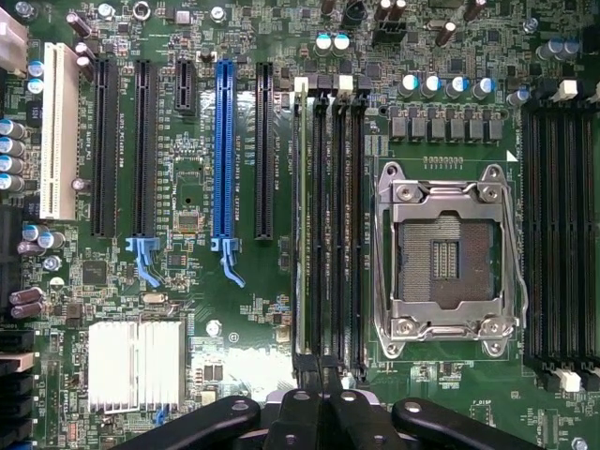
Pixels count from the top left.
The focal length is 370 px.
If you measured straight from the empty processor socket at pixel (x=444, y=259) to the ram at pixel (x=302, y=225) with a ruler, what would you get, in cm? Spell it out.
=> Eight centimetres.
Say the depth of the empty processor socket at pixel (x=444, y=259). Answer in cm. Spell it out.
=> Nineteen centimetres.
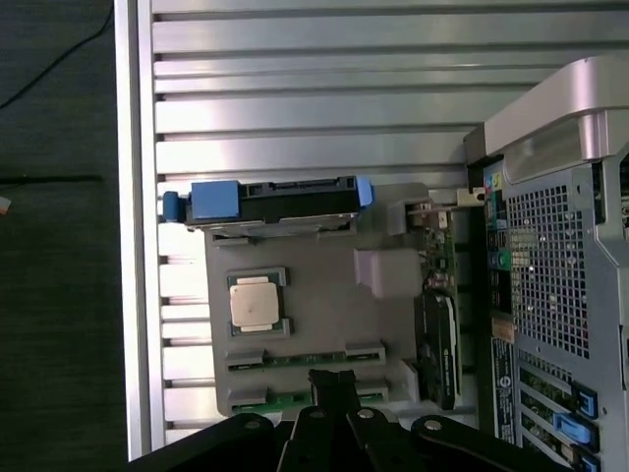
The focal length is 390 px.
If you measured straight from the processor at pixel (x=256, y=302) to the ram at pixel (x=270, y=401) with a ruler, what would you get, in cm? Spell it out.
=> Nine centimetres.
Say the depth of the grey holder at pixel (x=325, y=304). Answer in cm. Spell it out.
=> Thirty-seven centimetres.
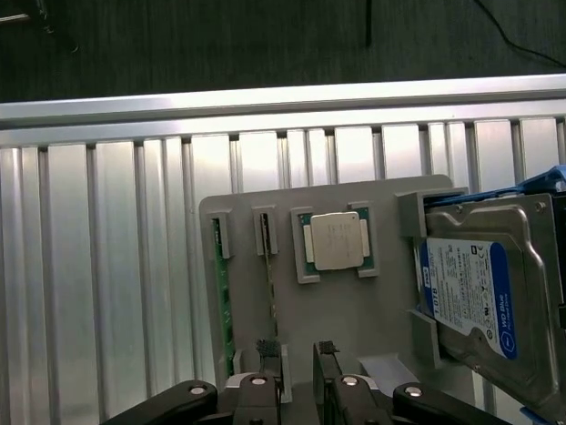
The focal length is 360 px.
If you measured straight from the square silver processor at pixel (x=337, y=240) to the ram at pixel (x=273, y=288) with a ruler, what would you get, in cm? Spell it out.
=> Six centimetres.
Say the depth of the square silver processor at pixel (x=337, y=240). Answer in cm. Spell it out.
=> Twenty-eight centimetres.
